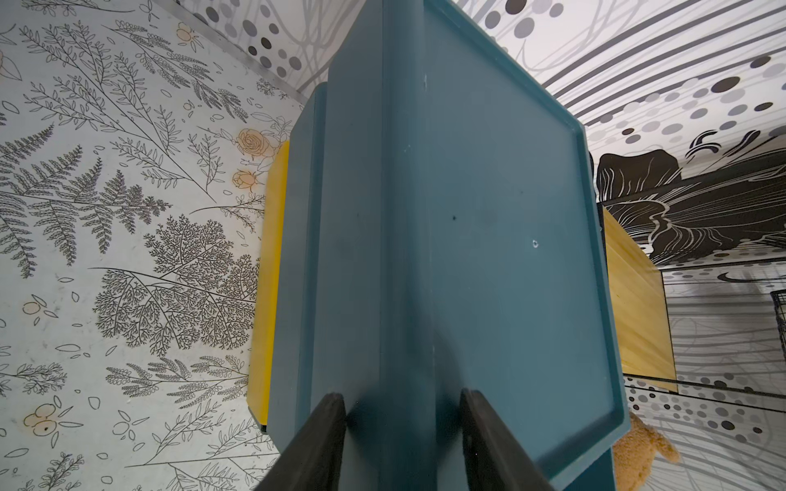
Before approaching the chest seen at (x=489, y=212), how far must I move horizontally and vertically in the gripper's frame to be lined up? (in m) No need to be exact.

0.05 right, 0.04 up

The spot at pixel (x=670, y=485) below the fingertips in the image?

yes

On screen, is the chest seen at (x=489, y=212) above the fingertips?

yes

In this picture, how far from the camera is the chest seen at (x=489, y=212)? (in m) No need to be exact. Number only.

0.14

